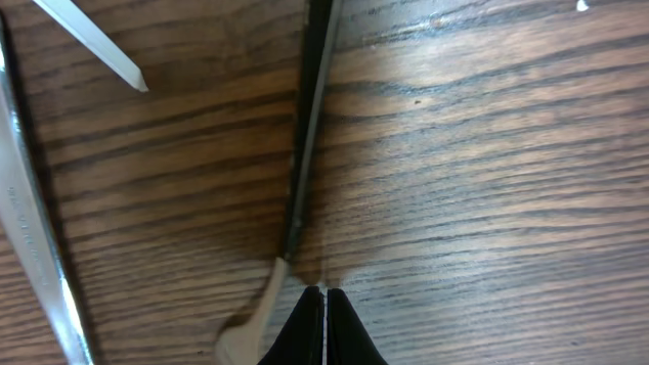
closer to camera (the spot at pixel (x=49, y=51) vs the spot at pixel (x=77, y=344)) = spot at pixel (x=49, y=51)
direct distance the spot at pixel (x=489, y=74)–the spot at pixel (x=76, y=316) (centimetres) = 14.2
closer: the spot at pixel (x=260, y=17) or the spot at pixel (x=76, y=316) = spot at pixel (x=260, y=17)
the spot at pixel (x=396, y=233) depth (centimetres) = 9.6
